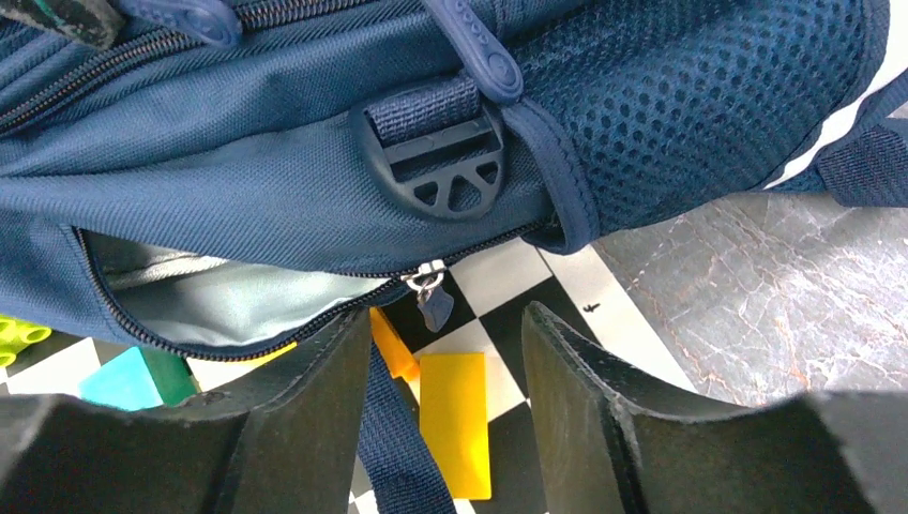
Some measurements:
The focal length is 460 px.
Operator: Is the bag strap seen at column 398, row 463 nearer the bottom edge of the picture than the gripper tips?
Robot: Yes
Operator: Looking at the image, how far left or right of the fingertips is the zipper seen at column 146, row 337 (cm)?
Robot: Left by 8 cm
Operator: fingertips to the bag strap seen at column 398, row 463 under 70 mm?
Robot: Yes
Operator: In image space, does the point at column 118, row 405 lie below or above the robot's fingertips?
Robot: Below
